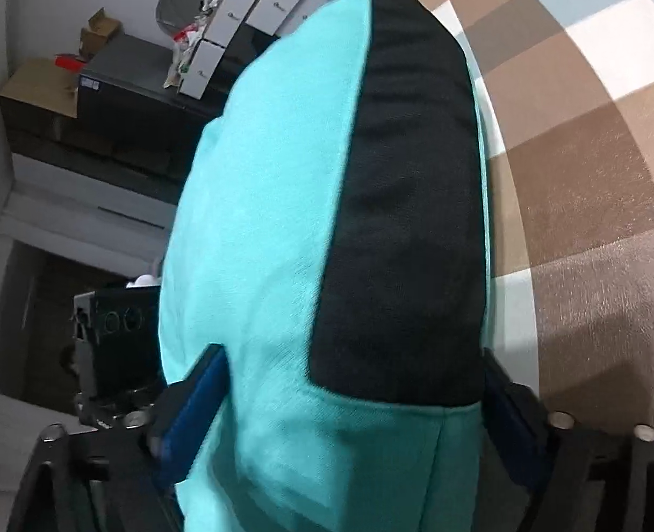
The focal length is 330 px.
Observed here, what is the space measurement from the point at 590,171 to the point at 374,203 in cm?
10.0

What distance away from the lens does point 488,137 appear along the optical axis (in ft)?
0.506

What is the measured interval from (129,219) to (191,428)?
10.012ft

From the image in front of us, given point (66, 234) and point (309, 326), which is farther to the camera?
point (66, 234)

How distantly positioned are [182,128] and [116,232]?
1408mm

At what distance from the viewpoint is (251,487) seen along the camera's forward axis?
9.6 cm

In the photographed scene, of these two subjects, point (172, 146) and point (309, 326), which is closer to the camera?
point (309, 326)

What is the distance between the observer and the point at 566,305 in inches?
4.23

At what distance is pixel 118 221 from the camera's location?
98.82 inches

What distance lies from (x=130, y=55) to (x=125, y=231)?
1626 mm

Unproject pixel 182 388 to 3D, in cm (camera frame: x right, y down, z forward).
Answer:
(-4.6, 3.9, 9.3)

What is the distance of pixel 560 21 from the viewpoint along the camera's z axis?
0.381 ft

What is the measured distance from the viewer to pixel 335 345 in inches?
3.69

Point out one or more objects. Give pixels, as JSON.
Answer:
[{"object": "black panel", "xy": [406, 210]}]

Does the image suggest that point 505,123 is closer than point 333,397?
No

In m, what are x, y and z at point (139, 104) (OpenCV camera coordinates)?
(-1.072, -0.890, 1.490)

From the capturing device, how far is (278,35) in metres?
1.205

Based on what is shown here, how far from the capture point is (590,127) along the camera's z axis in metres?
0.106
